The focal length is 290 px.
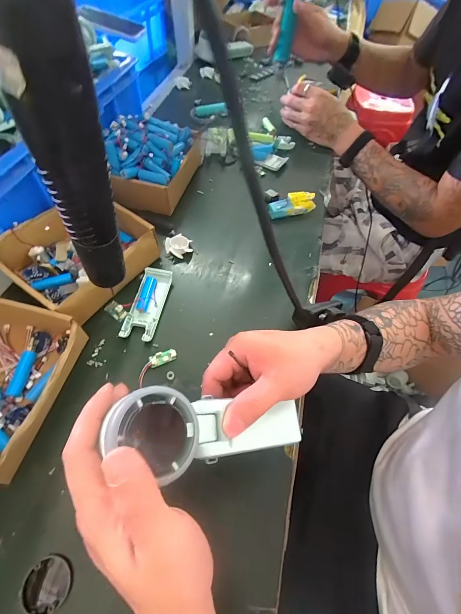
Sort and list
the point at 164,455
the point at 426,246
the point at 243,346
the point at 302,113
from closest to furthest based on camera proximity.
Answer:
the point at 164,455 < the point at 243,346 < the point at 302,113 < the point at 426,246

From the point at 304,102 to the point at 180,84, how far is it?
36.3 centimetres

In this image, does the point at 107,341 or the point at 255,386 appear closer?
the point at 255,386

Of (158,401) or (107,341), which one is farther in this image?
(107,341)

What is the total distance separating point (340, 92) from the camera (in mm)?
784

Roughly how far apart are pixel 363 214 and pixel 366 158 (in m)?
0.22

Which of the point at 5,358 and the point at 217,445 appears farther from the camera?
the point at 5,358

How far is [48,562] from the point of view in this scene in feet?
0.81

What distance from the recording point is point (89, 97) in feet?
0.47

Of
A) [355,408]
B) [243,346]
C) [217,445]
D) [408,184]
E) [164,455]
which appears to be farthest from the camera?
[408,184]

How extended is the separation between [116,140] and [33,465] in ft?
1.40

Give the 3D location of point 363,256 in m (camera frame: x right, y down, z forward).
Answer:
(0.355, -0.134, 0.766)

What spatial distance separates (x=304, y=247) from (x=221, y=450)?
0.34 metres

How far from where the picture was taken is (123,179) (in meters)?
0.44

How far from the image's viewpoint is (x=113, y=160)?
0.43m

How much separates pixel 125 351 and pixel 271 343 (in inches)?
7.88

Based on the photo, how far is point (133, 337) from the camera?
367 millimetres

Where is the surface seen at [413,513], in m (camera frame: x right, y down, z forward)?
(0.195, 0.220, 0.306)

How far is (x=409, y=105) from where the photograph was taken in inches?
63.72

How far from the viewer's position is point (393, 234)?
727 mm

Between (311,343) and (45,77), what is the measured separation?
0.24m

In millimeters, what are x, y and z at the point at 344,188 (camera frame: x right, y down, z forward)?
(361, -377, 912)

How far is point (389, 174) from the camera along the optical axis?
57.3 cm
